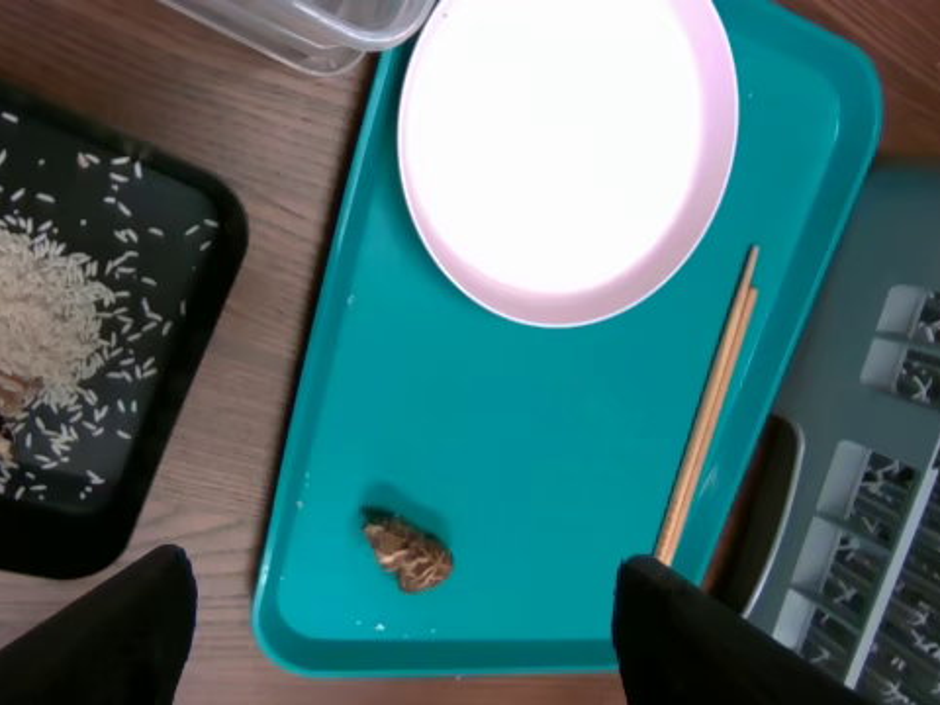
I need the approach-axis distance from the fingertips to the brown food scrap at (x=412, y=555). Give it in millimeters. 188mm.
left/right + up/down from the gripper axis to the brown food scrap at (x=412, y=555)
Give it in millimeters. Right 3mm / down 175mm.
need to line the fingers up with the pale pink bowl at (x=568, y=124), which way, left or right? Right.
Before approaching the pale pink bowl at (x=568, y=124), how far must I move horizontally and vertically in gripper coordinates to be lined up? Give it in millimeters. Right 82mm / up 35mm.
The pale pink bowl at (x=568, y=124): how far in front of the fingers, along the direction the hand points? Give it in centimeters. 27.1cm.
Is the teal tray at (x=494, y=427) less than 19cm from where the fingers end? No.
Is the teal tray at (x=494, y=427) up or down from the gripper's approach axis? Down.
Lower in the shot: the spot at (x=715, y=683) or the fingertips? The spot at (x=715, y=683).
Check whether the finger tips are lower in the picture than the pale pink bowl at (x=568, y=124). Yes.
